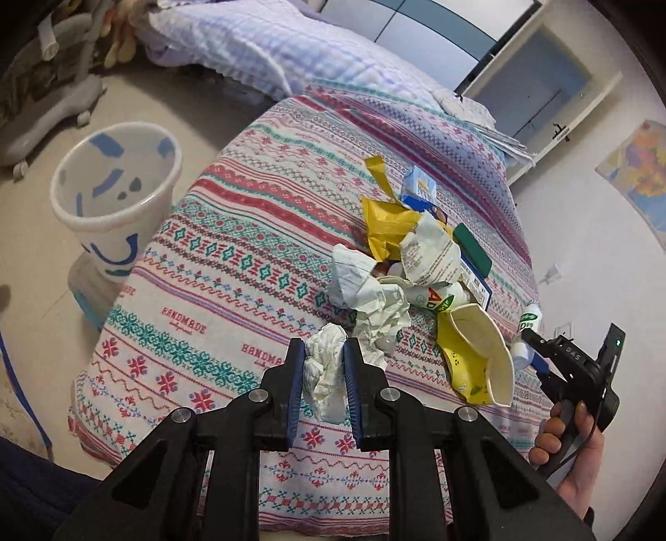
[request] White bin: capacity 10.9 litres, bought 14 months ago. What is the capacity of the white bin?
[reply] The white bin holds 10.9 litres.
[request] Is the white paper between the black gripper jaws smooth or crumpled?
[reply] Crumpled
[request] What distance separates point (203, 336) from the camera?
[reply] ~6 in
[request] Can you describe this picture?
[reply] A black two-jawed gripper reaches over a cloth-covered surface with a pile of packaging and litter, with a bin to the left, a bed behind and a hand holding a black device on the right.
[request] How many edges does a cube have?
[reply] Twelve
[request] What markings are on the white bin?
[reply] It has blue markings, including a curved one that looks like a smile.
